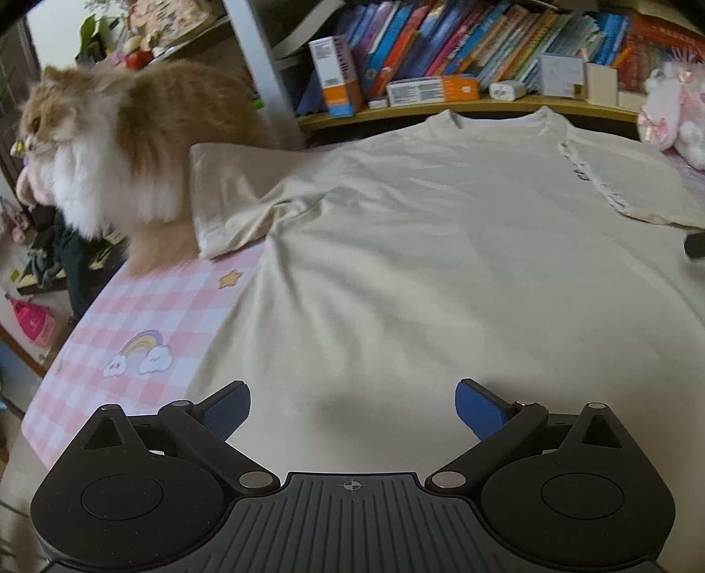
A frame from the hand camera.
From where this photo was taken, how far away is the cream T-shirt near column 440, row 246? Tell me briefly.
9.5 inches, roughly.
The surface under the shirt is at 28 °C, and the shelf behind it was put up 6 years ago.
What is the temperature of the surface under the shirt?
28 °C
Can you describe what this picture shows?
A black gripper is in front of a cream shirt spread on a pink checked surface, with a fluffy cat on the left and a shelf of books behind.
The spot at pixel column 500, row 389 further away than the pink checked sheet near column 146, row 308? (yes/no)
No.
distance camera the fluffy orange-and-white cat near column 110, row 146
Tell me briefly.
Maybe 9.9 inches.
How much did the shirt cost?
Can't tell from the photo.
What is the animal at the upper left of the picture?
A fluffy orange-and-white cat.
